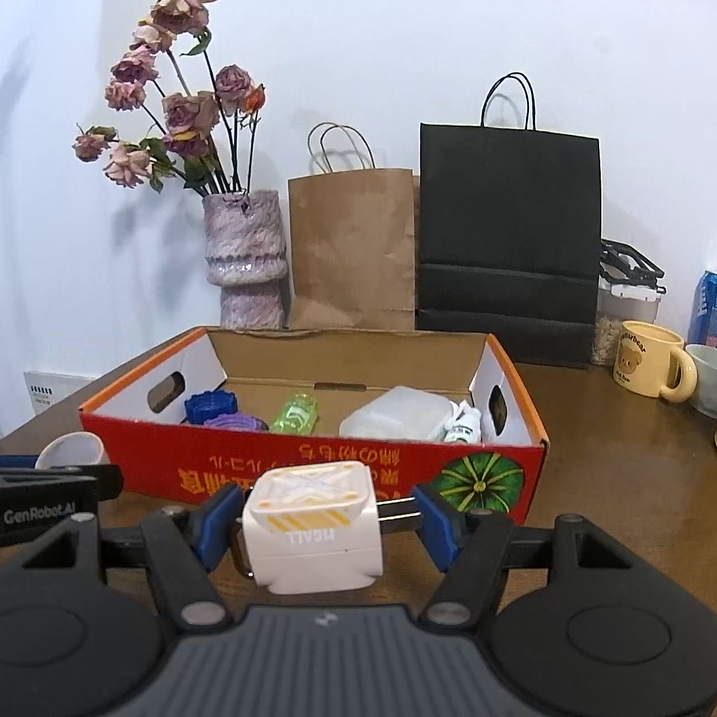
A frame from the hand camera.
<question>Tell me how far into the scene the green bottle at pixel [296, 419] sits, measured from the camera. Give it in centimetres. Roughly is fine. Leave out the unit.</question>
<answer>35</answer>
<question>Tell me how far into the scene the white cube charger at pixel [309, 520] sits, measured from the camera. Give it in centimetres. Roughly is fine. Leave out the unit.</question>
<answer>11</answer>
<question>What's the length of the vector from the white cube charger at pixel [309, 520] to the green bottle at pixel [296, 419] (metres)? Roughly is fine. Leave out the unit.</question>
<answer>0.24</answer>
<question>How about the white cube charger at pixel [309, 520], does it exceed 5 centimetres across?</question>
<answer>no</answer>
